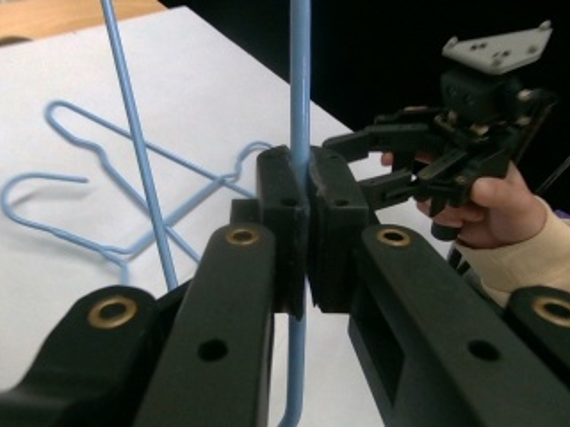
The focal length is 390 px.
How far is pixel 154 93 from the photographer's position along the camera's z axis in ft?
1.39

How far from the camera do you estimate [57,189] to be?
30.3 centimetres

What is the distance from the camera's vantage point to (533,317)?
0.06 meters

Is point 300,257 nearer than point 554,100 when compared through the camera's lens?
Yes

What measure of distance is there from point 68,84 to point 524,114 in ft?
1.32

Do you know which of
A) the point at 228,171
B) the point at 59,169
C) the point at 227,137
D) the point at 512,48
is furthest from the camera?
the point at 227,137

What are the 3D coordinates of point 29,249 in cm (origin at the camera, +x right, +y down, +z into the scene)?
(-18.1, 2.6, 26.4)

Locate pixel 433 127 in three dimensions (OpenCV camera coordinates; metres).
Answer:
(0.119, -0.070, 0.314)

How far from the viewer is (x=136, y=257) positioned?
29.7 centimetres

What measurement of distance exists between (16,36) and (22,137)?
184mm

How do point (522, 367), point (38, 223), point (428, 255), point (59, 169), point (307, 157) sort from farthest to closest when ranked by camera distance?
1. point (59, 169)
2. point (38, 223)
3. point (307, 157)
4. point (428, 255)
5. point (522, 367)

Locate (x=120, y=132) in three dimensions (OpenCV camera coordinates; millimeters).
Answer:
(-161, -79, 368)

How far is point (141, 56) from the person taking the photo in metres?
0.45

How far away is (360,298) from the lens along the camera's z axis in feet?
0.28

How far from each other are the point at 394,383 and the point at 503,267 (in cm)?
31.3

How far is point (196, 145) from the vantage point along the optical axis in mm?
401

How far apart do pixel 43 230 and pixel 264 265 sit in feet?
0.88

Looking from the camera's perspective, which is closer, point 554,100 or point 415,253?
point 415,253

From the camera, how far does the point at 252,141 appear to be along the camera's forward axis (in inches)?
17.37

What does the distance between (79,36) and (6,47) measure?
80 mm

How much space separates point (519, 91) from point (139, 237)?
0.29 m

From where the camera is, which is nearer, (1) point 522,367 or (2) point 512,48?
(1) point 522,367

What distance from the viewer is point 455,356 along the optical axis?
0.173 feet
